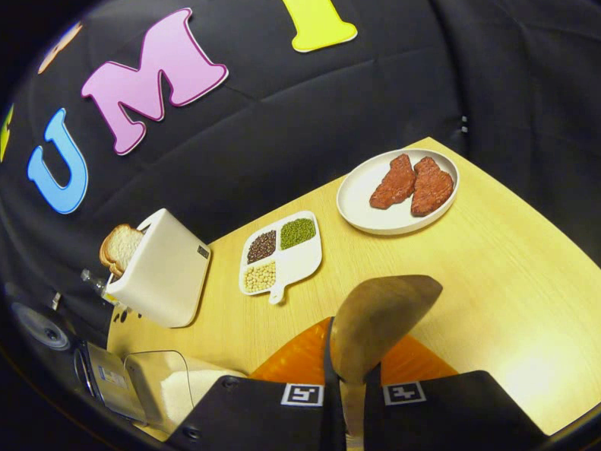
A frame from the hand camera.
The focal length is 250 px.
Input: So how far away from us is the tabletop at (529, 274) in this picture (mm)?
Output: 170 mm
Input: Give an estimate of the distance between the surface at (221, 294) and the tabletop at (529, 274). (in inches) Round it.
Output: 19 in
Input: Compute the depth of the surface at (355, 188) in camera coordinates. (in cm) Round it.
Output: 43 cm
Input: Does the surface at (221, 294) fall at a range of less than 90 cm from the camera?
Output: yes
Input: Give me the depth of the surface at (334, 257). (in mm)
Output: 355 mm
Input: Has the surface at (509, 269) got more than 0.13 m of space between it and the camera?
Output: yes
